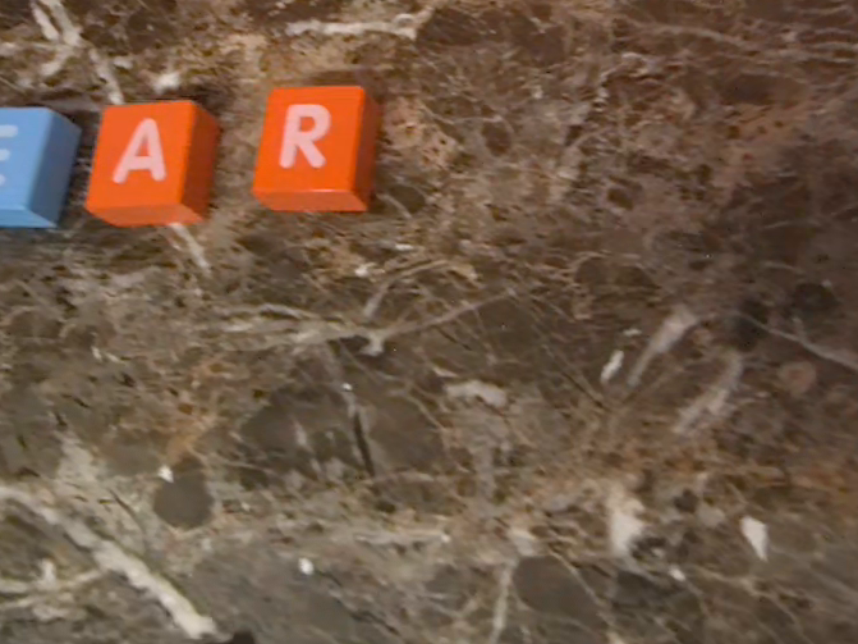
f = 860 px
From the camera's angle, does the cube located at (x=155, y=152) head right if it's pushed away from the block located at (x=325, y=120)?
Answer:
no
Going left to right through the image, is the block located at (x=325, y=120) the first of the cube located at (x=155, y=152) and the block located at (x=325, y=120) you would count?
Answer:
no
